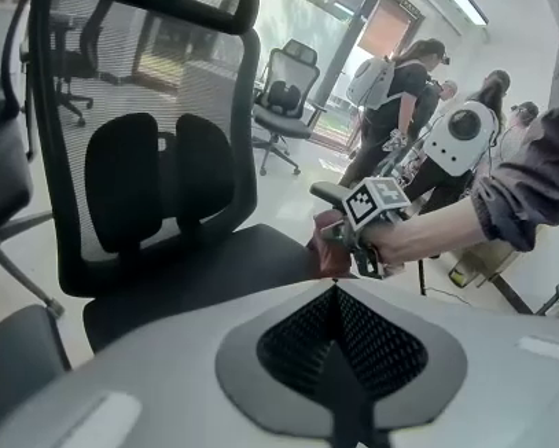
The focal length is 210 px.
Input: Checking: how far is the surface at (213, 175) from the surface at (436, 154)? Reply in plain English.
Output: Measured point to point, the surface at (213, 175) and the surface at (436, 154) are 1319 millimetres apart.
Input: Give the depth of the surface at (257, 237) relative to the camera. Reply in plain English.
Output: Relative to the camera, the surface at (257, 237) sits at a depth of 578 millimetres.
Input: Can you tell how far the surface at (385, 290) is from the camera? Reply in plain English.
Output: Relative to the camera, the surface at (385, 290) sits at a depth of 93 millimetres.
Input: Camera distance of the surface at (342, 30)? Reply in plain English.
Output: Judging by eye, the surface at (342, 30) is 1982 millimetres from the camera.
